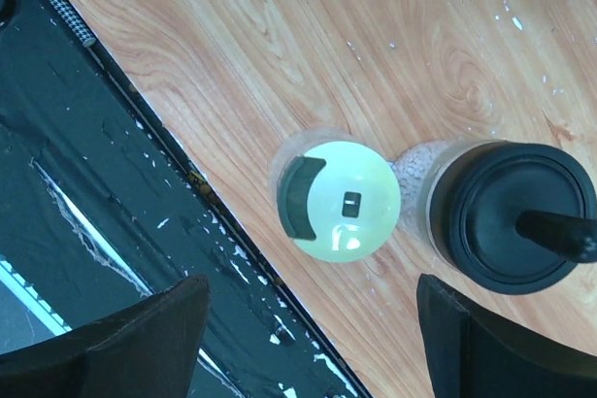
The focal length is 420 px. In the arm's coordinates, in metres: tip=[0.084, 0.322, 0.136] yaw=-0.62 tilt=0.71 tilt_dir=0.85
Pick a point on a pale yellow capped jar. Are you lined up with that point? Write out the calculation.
Pale yellow capped jar: at (338, 201)
Where the gripper would land if it went straight down: (303, 231)
Offset right in the picture ≈ 0.011 m
Offset up in the picture ≈ 0.029 m
Picture right, in the arm's axes = (cos(yaw), sin(yaw)) = (cos(-0.62), sin(-0.62)) = (0.814, -0.581)
Picture up, in the arm's axes = (-sin(yaw), cos(yaw)) = (0.581, 0.814)
Move = offset right × picture right + offset up × picture up = 0.011 × (0.814, -0.581) + 0.029 × (0.581, 0.814) = (0.026, 0.017) m
Target = tip + move = (0.084, 0.322) + (0.026, 0.017) = (0.110, 0.339) m
Distance to move = √(0.026² + 0.017²) = 0.031 m
Lined up (within 0.02 m)? 0.031 ≥ 0.02, so no
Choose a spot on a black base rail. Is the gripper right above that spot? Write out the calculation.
Black base rail: at (37, 146)
Where the gripper would land if it went straight down: (303, 231)
Offset right in the picture ≈ -0.154 m
Offset up in the picture ≈ 0.052 m
Picture right, in the arm's axes = (cos(yaw), sin(yaw)) = (cos(-0.62), sin(-0.62)) = (0.814, -0.581)
Picture up, in the arm's axes = (-sin(yaw), cos(yaw)) = (0.581, 0.814)
Move = offset right × picture right + offset up × picture up = -0.154 × (0.814, -0.581) + 0.052 × (0.581, 0.814) = (-0.095, 0.132) m
Target = tip + move = (0.084, 0.322) + (-0.095, 0.132) = (-0.011, 0.454) m
Distance to move = √((-0.095)² + 0.132²) = 0.163 m
Lined up (within 0.02 m)? 0.163 ≥ 0.02, so no
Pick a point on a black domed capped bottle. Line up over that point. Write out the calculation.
Black domed capped bottle: at (514, 218)
Where the gripper would land if it went straight down: (303, 231)
Offset right in the picture ≈ 0.079 m
Offset up in the picture ≈ 0.022 m
Picture right, in the arm's axes = (cos(yaw), sin(yaw)) = (cos(-0.62), sin(-0.62)) = (0.814, -0.581)
Picture up, in the arm's axes = (-sin(yaw), cos(yaw)) = (0.581, 0.814)
Move = offset right × picture right + offset up × picture up = 0.079 × (0.814, -0.581) + 0.022 × (0.581, 0.814) = (0.077, -0.028) m
Target = tip + move = (0.084, 0.322) + (0.077, -0.028) = (0.161, 0.294) m
Distance to move = √(0.077² + (-0.028)²) = 0.082 m
Lined up to begin with (within 0.02 m)? 0.082 ≥ 0.02, so no
